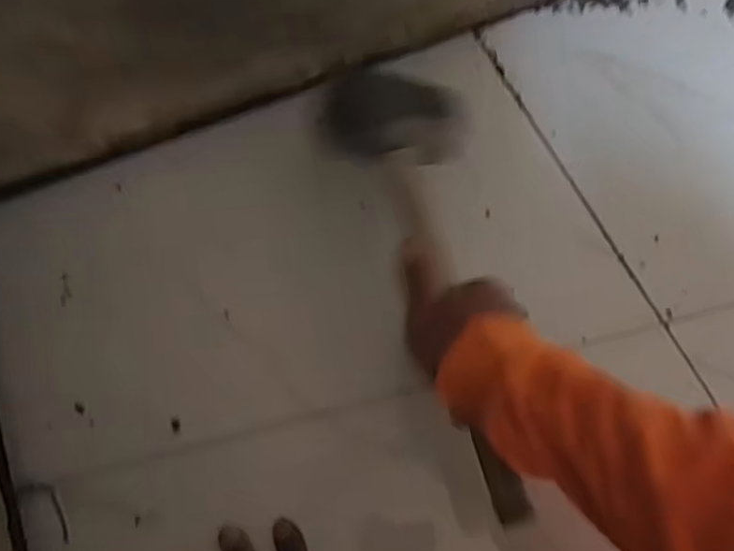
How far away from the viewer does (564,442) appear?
300 millimetres

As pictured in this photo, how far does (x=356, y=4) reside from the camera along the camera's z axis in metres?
0.51

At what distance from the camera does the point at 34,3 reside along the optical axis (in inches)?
15.99

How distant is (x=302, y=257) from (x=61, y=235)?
20.3cm

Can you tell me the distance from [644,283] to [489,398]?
0.826 ft

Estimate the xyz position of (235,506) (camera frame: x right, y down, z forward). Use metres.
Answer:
(-0.095, 0.167, 0.475)

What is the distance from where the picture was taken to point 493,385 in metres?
0.33

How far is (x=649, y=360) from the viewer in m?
0.49

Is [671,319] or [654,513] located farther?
[671,319]

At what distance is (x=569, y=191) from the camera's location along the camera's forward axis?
1.812ft

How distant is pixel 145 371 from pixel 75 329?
0.07 m

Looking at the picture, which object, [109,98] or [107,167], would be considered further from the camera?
[107,167]

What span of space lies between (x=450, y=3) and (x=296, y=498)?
42.6 centimetres

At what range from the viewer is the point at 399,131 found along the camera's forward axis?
1.508 feet

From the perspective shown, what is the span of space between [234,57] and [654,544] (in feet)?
1.43

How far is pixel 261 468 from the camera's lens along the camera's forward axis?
487 mm

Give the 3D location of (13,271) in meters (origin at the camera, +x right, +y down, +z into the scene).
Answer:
(-0.289, -0.003, 0.536)

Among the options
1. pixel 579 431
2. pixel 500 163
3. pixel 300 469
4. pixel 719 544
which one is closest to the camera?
pixel 719 544

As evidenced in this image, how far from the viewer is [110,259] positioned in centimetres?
52.5

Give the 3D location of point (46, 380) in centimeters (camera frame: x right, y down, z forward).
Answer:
(-24.3, 7.9, 49.9)

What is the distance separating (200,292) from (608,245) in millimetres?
328

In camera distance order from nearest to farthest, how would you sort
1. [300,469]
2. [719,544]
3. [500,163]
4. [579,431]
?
[719,544] < [579,431] < [300,469] < [500,163]

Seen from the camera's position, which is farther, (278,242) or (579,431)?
(278,242)
